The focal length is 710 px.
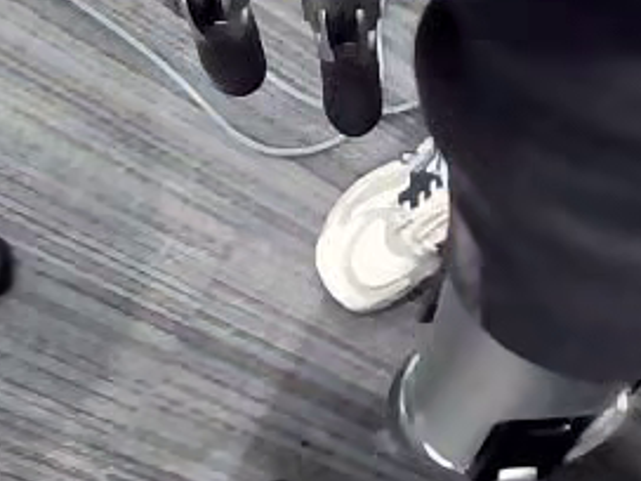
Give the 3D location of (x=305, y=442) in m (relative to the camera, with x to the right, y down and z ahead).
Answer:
(-0.010, 0.175, 0.638)

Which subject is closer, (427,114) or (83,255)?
(427,114)

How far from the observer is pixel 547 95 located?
0.234 ft

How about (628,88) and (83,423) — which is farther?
(83,423)

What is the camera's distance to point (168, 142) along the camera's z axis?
61.2cm

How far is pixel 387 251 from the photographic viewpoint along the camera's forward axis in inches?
23.63

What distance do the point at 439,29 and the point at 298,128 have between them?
55.1cm

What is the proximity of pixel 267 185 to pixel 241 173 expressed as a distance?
0.077 ft

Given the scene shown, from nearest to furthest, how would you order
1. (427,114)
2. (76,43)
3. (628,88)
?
1. (628,88)
2. (427,114)
3. (76,43)

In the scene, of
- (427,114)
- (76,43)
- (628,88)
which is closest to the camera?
(628,88)

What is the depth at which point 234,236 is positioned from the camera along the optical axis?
2.043 feet

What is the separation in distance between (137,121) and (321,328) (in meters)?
0.231

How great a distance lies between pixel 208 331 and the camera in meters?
0.620

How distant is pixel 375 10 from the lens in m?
0.181

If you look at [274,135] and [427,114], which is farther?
[274,135]

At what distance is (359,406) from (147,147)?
0.287m

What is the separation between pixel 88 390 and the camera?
1.980 feet

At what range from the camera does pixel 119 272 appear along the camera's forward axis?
0.606 m

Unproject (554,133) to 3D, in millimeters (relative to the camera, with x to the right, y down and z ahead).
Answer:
(26, -12, 75)

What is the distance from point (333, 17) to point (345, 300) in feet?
1.494

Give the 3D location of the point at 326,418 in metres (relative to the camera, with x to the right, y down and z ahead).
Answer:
(0.008, 0.156, 0.641)

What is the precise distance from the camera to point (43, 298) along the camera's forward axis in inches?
23.48

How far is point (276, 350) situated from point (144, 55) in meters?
0.268
